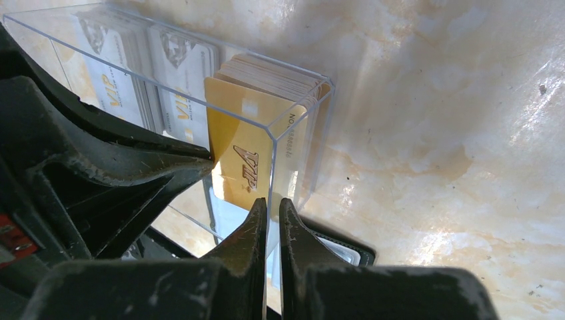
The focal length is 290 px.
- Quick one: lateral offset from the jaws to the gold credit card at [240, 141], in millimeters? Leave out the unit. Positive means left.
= +19
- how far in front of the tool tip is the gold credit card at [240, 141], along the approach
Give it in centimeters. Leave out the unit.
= 2.9
